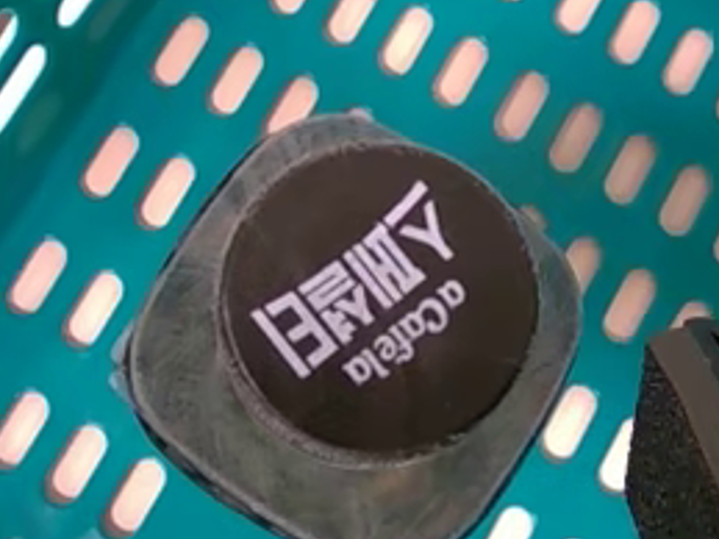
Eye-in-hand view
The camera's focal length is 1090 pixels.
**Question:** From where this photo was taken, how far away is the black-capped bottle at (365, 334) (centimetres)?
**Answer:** 12.9cm

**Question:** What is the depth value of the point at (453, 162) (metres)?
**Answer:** 0.133m

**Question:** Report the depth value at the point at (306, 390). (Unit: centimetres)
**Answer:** 12.7cm

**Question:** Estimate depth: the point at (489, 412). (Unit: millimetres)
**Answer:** 129mm

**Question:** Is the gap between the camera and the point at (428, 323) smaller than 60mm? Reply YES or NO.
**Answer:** NO

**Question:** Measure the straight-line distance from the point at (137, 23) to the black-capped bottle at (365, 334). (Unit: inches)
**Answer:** 7.9in

